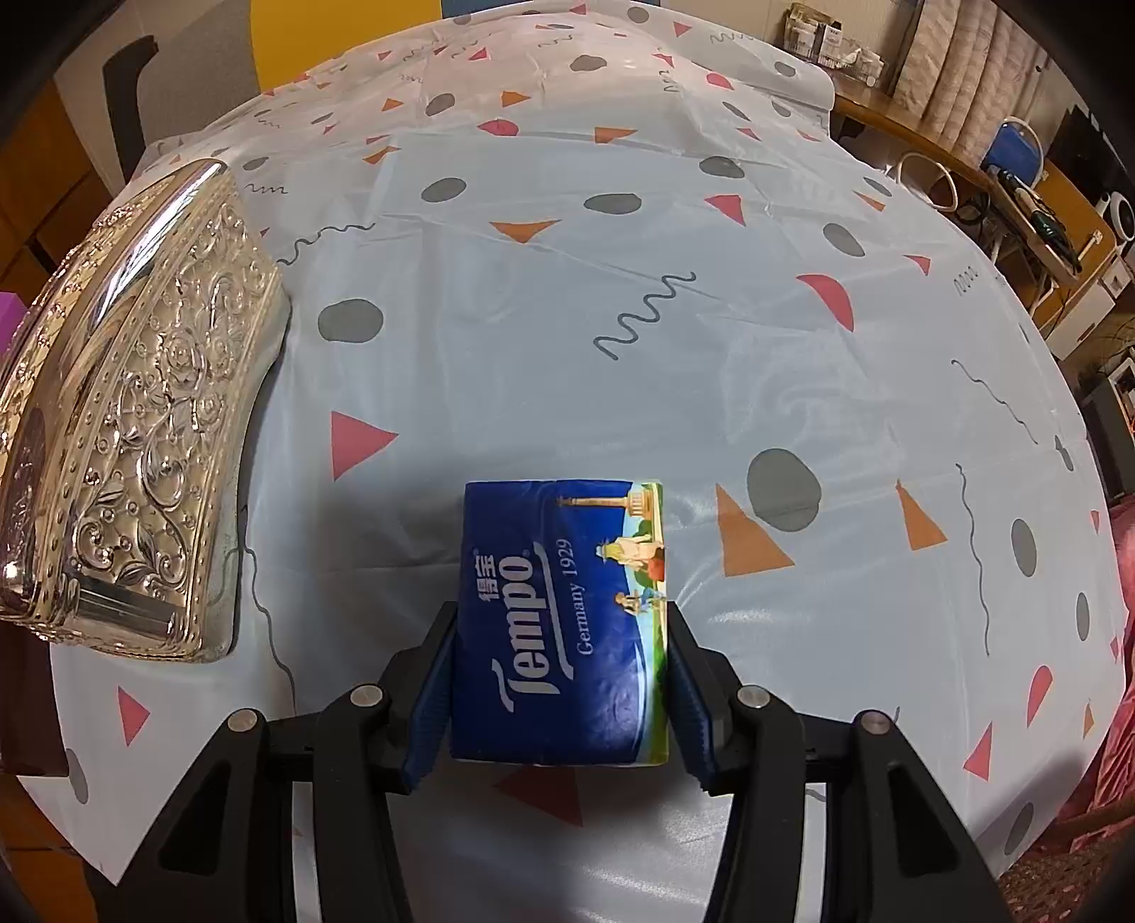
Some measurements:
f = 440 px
From this photo, how wide is the blue Tempo tissue pack? Use cm. Reply in plain English.
A gripper closing on the blue Tempo tissue pack needs an opening of about 5.0 cm.
